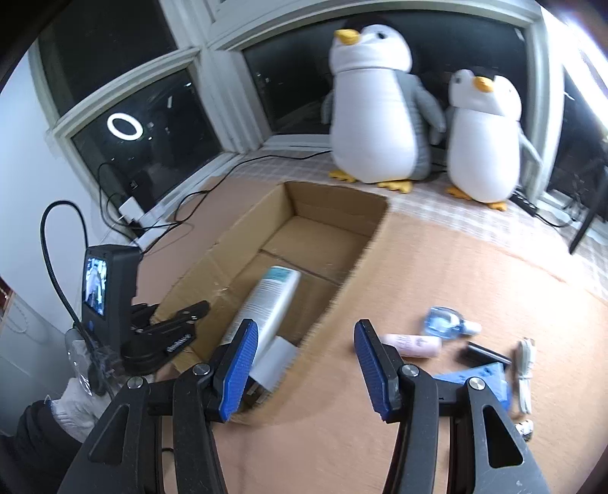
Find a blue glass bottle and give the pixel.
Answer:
(443, 321)

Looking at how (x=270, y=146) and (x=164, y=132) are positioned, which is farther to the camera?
(x=270, y=146)

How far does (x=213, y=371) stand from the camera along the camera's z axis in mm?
76

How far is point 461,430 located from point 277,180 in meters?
0.493

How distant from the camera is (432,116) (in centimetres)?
25.6

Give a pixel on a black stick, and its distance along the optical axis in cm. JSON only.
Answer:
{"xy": [485, 353], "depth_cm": 15.6}

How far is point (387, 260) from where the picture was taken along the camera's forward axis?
0.271 metres

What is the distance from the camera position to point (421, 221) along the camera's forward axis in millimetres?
294

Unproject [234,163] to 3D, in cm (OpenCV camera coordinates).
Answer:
(-20.3, -29.1, 61.0)

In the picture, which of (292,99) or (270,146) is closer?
(292,99)

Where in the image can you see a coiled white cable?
(526,365)

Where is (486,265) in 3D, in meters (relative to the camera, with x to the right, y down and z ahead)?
(0.221, 0.001, 0.223)

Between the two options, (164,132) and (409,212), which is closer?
(409,212)

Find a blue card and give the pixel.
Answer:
(486, 378)

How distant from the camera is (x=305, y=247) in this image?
0.309 metres

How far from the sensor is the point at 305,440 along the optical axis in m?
0.167

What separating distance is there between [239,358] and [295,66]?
586 millimetres

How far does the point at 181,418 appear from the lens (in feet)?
0.166

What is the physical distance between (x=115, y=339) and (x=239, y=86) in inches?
25.14

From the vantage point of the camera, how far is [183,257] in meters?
0.383

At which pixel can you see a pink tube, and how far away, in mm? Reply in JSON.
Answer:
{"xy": [412, 345], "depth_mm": 182}

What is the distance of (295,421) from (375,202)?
24.5cm
